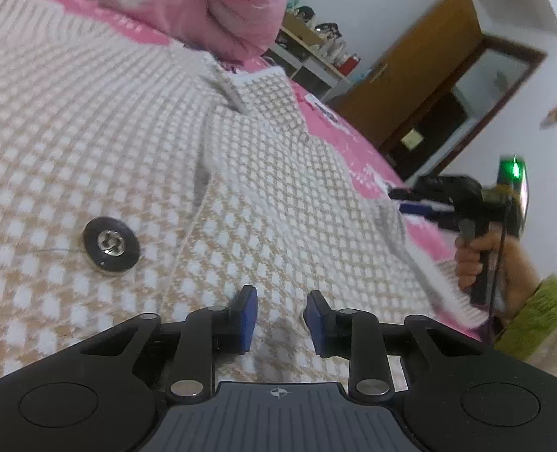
what is distance of pixel (530,220) to the camera
Options: 34.6 inches | 51.6 inches
=> 51.6 inches
How much farther than pixel (508,335) is pixel (285,113) from the camera?
Options: 9.5 inches | 15.0 inches | 3.8 inches | 6.1 inches
=> 6.1 inches
Looking at this photo, is pixel (295,408) farther from the camera than pixel (420,12)?
Options: No | Yes
=> No
How far is pixel (165,104) from where the picture was taken?
Options: 9.8 inches | 6.1 inches | 15.5 inches | 24.7 inches
=> 9.8 inches
